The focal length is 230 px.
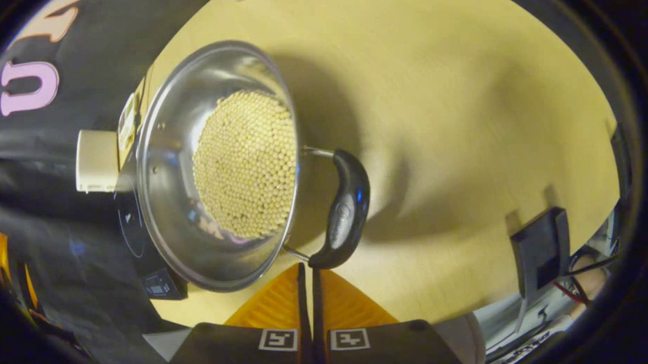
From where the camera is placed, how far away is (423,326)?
6.0cm

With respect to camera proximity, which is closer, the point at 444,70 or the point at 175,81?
the point at 444,70

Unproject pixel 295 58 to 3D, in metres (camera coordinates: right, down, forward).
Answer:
(-0.030, -0.165, 0.224)

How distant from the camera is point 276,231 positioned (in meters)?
0.227

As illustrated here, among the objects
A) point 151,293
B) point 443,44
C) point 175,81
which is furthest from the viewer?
point 151,293

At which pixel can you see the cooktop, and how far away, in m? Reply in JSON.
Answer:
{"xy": [135, 242], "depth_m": 0.346}

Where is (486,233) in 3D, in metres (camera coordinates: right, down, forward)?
(0.139, 0.050, 0.150)

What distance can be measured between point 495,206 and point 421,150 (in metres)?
0.086

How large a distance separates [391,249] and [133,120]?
0.676 metres

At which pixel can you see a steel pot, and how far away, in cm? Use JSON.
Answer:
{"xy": [172, 165], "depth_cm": 25.5}

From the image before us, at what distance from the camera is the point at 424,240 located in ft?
0.570

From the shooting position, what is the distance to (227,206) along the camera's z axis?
0.253 metres

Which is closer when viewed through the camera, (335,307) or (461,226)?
(335,307)

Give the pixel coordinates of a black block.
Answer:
(542, 249)

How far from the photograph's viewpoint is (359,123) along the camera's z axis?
7.76 inches

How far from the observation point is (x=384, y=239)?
0.189m

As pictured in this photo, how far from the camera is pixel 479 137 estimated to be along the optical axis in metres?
0.152

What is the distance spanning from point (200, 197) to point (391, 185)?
0.788 ft

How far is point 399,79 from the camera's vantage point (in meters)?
0.179

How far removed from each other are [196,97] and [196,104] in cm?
1.1
